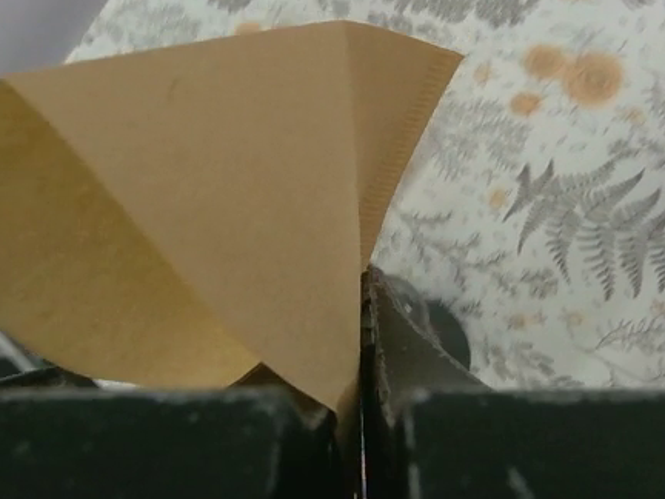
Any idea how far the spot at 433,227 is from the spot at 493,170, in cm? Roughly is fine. 7 cm
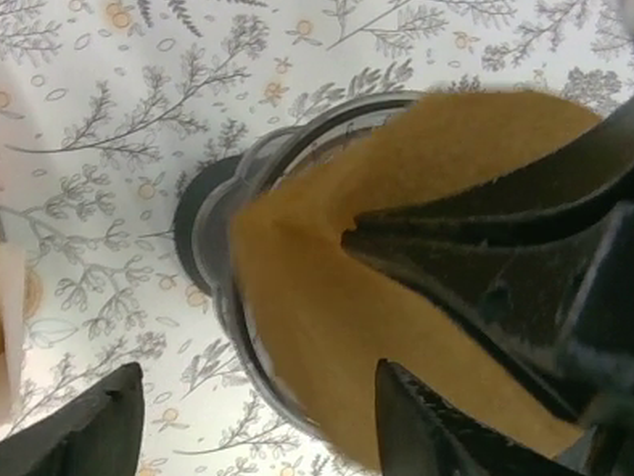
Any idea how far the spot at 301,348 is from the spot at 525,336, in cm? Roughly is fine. 8 cm
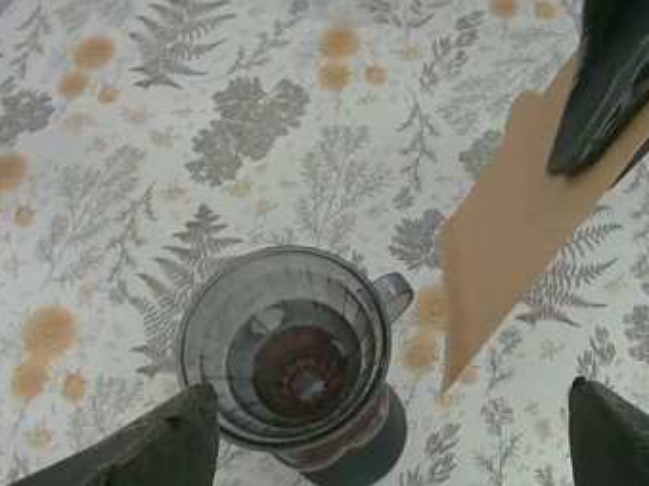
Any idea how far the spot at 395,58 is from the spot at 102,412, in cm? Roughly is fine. 40 cm
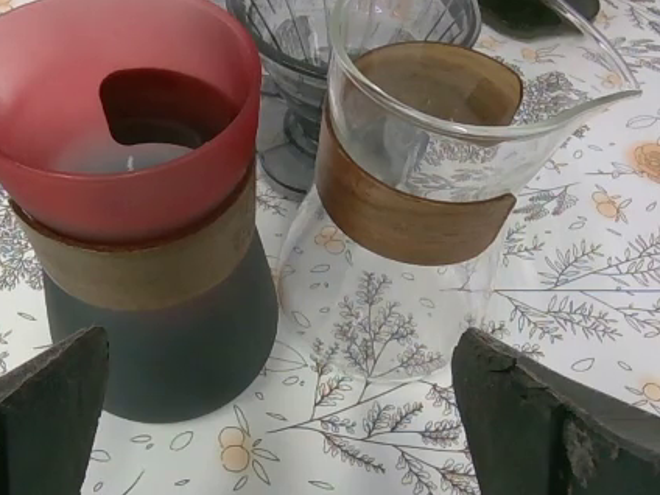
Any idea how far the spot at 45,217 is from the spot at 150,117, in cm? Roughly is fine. 7 cm
